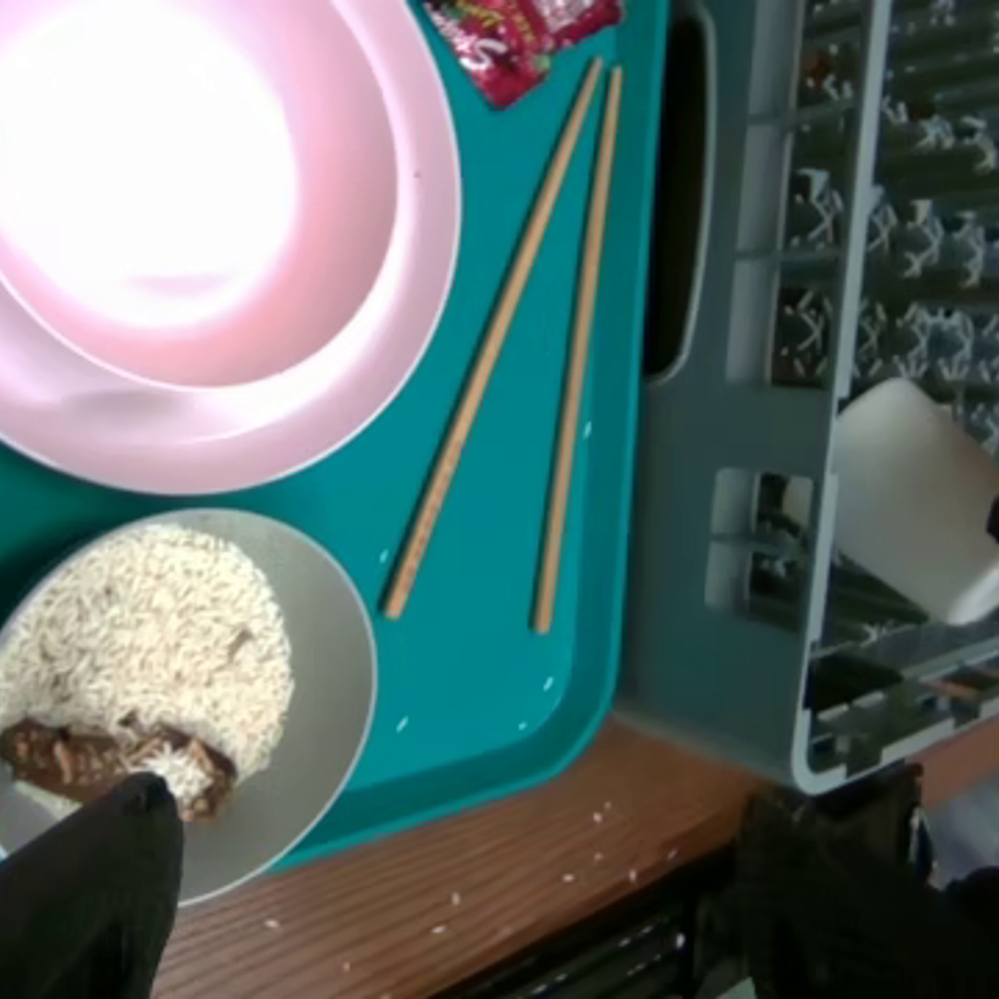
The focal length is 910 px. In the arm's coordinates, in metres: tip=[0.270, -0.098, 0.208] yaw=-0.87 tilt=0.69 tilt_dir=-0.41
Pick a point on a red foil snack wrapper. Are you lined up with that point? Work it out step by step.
Red foil snack wrapper: at (500, 70)
Where the gripper would land, going straight down: (28, 512)
Offset right in the image ≈ 0.165 m
Offset up in the image ≈ 0.150 m
Image right, in the arm's axes = (cos(yaw), sin(yaw)) = (cos(-0.87), sin(-0.87)) = (0.645, -0.764)
Image up, in the arm's axes = (-sin(yaw), cos(yaw)) = (0.764, 0.645)
Move = offset right × image right + offset up × image up = 0.165 × (0.645, -0.764) + 0.150 × (0.764, 0.645) = (0.221, -0.029) m
New position = tip + move = (0.270, -0.098) + (0.221, -0.029) = (0.491, -0.127) m
Distance to move = √(0.221² + (-0.029)²) = 0.223 m
Lined up (within 0.02 m)? 0.223 ≥ 0.02, so no
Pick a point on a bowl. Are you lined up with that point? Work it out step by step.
Bowl: at (278, 803)
Where the gripper would land, going straight down: (28, 512)
Offset right in the image ≈ 0.066 m
Offset up in the image ≈ -0.100 m
Image right, in the arm's axes = (cos(yaw), sin(yaw)) = (cos(-0.87), sin(-0.87)) = (0.645, -0.764)
Image up, in the arm's axes = (-sin(yaw), cos(yaw)) = (0.764, 0.645)
Move = offset right × image right + offset up × image up = 0.066 × (0.645, -0.764) + (-0.100) × (0.764, 0.645) = (-0.034, -0.115) m
New position = tip + move = (0.270, -0.098) + (-0.034, -0.115) = (0.236, -0.213) m
Distance to move = √((-0.034)² + (-0.115)²) = 0.120 m
Lined up (within 0.02 m)? 0.120 ≥ 0.02, so no
